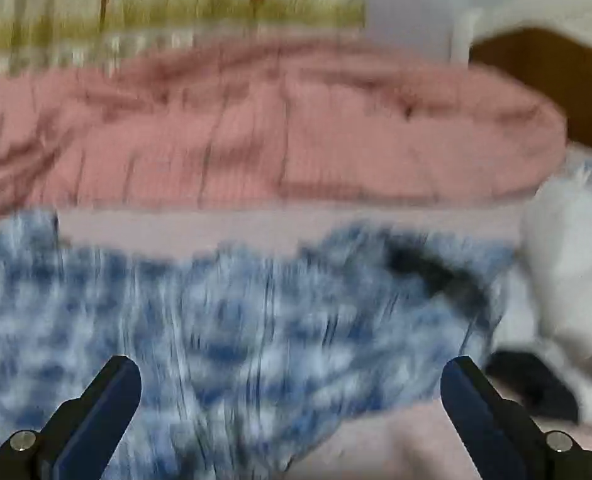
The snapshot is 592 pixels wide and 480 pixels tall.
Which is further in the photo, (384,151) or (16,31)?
(16,31)

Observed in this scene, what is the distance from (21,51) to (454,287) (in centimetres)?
121.8

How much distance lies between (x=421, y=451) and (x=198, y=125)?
1.632ft

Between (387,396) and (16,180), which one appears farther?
(16,180)

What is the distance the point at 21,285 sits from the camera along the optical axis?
0.33m

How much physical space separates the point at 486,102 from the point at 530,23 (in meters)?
0.55

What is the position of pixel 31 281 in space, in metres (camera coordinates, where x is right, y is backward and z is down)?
(-0.274, -0.334, 0.042)

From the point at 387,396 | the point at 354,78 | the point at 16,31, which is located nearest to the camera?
the point at 387,396

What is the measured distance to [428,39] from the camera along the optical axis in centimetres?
120.6

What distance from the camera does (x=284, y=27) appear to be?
103.5cm

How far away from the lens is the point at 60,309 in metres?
0.31

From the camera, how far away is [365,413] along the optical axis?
0.693 ft

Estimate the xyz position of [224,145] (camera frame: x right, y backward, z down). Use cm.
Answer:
(-9.8, -51.9, -13.1)

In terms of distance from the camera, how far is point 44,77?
65.7 cm

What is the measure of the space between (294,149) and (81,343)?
0.38 metres

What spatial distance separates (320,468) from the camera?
17.8cm

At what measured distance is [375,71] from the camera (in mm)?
692

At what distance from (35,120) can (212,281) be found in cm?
51.4

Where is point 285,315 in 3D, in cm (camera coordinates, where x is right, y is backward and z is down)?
(-0.8, -29.5, 5.8)

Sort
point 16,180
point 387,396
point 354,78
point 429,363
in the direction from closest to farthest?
point 387,396, point 429,363, point 16,180, point 354,78

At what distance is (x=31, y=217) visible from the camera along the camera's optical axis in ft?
1.21

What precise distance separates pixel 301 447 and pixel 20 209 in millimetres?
594

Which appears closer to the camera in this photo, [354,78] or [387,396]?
[387,396]
